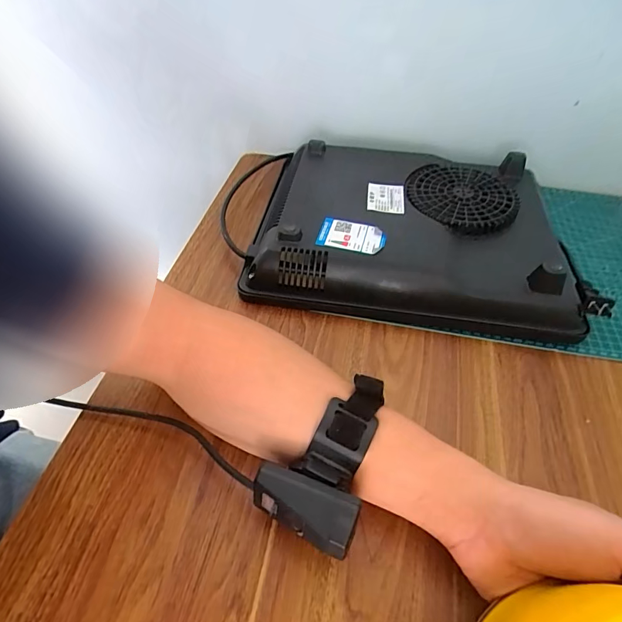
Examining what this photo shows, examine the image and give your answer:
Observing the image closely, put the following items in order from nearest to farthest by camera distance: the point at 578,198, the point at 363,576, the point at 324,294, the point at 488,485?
the point at 488,485 < the point at 363,576 < the point at 324,294 < the point at 578,198

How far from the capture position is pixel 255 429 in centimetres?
28.8

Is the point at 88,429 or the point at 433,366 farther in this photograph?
the point at 433,366

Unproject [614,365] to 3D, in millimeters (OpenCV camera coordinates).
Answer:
(292, 53, 401)

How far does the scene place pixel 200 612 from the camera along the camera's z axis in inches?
10.24

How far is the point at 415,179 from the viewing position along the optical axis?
500 millimetres

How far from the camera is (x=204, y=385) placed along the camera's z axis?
0.292 m

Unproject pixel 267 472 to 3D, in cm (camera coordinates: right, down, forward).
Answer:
(-2.8, 10.5, 27.2)

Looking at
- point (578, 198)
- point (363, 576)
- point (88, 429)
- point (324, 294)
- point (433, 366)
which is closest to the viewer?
point (363, 576)

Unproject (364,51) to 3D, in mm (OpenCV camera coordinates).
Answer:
(54, -264, 424)

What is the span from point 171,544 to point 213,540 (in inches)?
1.10

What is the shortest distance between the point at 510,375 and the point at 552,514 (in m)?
0.169

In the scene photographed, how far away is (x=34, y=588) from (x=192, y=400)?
147 millimetres

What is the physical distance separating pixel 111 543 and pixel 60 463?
3.05 inches

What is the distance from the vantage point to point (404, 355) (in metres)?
0.397

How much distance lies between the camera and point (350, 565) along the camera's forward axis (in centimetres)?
27.9

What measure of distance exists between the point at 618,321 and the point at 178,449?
1.464 ft

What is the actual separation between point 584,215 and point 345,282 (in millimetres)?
366

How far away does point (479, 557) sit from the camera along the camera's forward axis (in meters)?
0.249

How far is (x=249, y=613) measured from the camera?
26.0cm

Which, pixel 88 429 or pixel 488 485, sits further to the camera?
pixel 88 429

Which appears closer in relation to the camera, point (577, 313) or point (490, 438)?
point (490, 438)

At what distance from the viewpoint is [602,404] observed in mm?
372
